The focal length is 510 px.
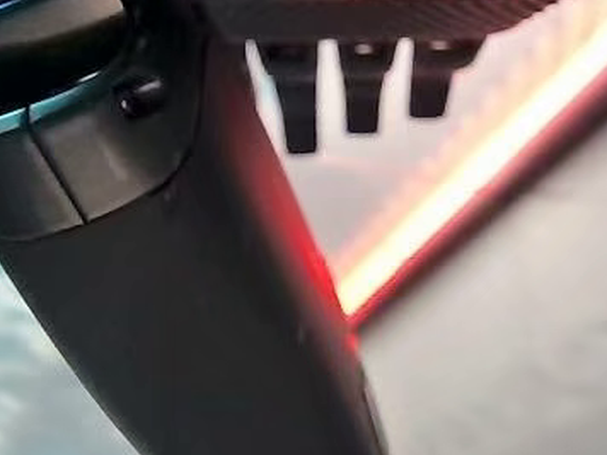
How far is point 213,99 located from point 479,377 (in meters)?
0.852

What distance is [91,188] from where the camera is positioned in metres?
0.052

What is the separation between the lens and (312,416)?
0.264ft

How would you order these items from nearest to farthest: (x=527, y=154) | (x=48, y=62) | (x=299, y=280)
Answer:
1. (x=48, y=62)
2. (x=299, y=280)
3. (x=527, y=154)

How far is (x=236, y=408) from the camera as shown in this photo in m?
0.077

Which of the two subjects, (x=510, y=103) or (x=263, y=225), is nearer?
(x=263, y=225)

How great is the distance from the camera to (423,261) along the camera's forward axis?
893mm

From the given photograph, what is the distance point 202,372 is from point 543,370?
2.546 feet

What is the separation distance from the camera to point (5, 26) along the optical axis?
0.048 m

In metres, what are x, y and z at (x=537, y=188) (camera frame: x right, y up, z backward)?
(0.346, 0.059, -0.760)

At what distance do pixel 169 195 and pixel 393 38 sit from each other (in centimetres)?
3.2

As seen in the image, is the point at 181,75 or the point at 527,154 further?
the point at 527,154

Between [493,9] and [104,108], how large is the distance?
0.042 metres

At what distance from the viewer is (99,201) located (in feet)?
0.174

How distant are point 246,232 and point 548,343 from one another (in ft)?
2.536

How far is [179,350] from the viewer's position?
68 mm

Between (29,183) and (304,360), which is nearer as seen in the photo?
(29,183)

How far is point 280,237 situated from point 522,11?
0.130 ft

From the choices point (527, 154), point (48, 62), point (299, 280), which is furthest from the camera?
point (527, 154)

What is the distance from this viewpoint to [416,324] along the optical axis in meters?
0.931

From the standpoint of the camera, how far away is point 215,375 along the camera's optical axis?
72 millimetres

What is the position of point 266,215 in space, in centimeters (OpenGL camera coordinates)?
(-0.5, 0.2, -6.6)

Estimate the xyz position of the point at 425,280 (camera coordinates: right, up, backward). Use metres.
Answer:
(0.217, -0.093, -0.921)
